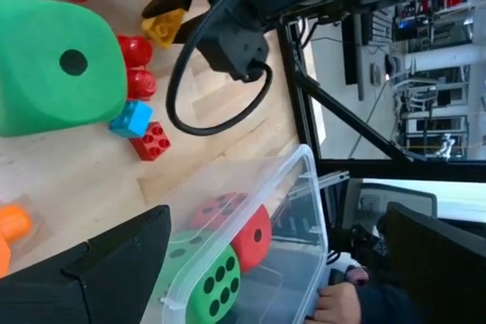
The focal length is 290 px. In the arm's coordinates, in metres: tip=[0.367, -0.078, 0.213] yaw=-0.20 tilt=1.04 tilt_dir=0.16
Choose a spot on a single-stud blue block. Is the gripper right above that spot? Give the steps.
Single-stud blue block: at (130, 125)
Going straight down, the gripper lands at: (22, 183)
Error right in the picture ≈ 0.077 m
Error up in the picture ≈ 0.050 m
Picture right, in the arm's axes = (cos(yaw), sin(yaw)) = (cos(-0.20), sin(-0.20)) = (0.980, -0.199)
Picture up, in the arm's axes = (-sin(yaw), cos(yaw)) = (0.199, 0.980)
Move = error right × picture right + error up × picture up = 0.077 × (0.980, -0.199) + 0.050 × (0.199, 0.980) = (0.085, 0.034) m
New position = tip + move = (0.367, -0.078) + (0.085, 0.034) = (0.452, -0.044) m
Length of the move = √(0.085² + 0.034²) = 0.092 m
Lined up (within 0.02 m)? 0.092 ≥ 0.02, so no
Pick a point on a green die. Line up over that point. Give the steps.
Green die: at (43, 70)
Going straight down, the gripper lands at: (22, 183)
Error right in the picture ≈ -0.015 m, after correcting for the viewing angle (in raw pixels, the point is right of the landing spot)
Error up in the picture ≈ 0.074 m
Picture right, in the arm's axes = (cos(yaw), sin(yaw)) = (cos(-0.20), sin(-0.20)) = (0.980, -0.199)
Picture up, in the arm's axes = (-sin(yaw), cos(yaw)) = (0.199, 0.980)
Move = error right × picture right + error up × picture up = -0.015 × (0.980, -0.199) + 0.074 × (0.199, 0.980) = (0.000, 0.076) m
New position = tip + move = (0.367, -0.078) + (0.000, 0.076) = (0.367, -0.002) m
Length of the move = √(0.000² + 0.076²) = 0.076 m
Lined up before the move (within 0.02 m)? 0.076 ≥ 0.02, so no
